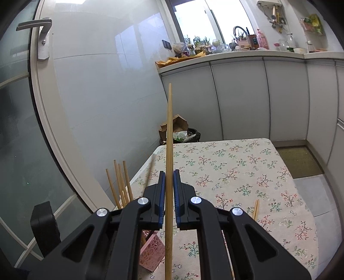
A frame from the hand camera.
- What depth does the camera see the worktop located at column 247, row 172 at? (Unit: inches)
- 15.0 inches.
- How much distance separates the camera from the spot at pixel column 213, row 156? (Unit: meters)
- 0.521 meters.
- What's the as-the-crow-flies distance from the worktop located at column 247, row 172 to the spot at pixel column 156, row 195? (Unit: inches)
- 15.9 inches.
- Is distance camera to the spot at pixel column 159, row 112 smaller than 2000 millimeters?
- Yes.
